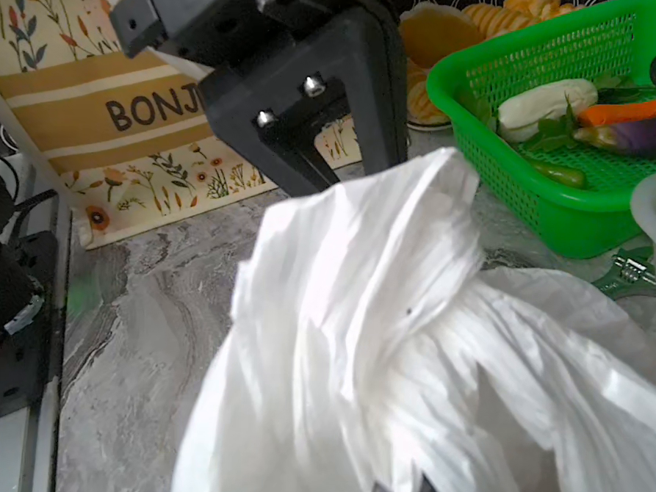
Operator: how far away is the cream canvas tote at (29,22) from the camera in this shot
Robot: 16.0 inches
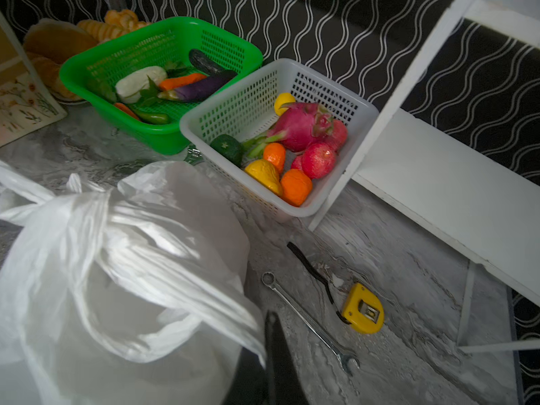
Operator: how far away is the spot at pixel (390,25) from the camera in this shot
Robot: 16.4 inches
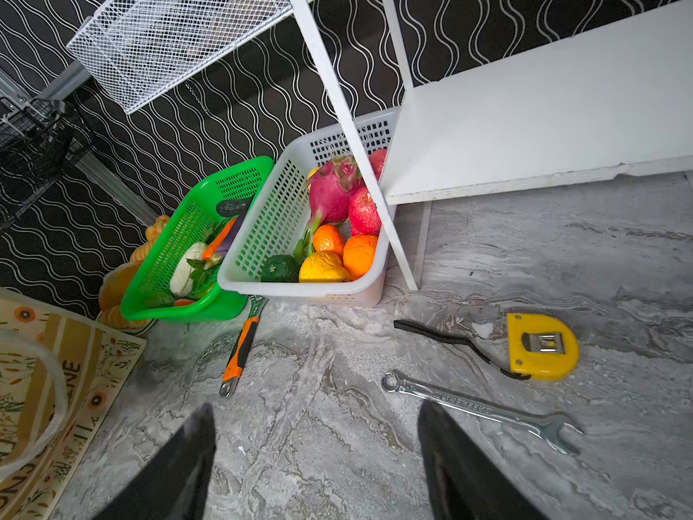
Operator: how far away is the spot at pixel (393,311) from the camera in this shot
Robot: 15.9 inches
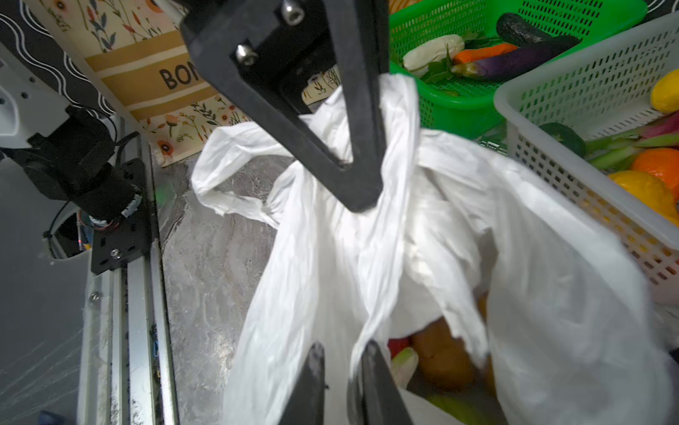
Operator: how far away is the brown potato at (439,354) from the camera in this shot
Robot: 9.0 inches
